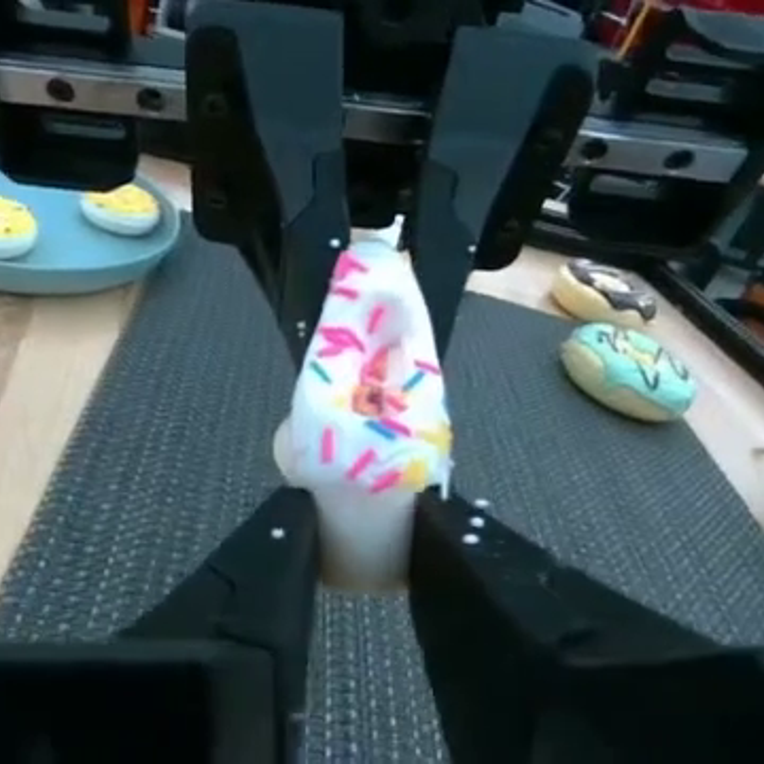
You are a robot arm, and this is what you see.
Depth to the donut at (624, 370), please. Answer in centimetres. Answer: Approximately 41.9 cm.
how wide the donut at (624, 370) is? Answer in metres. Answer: Approximately 0.081 m.
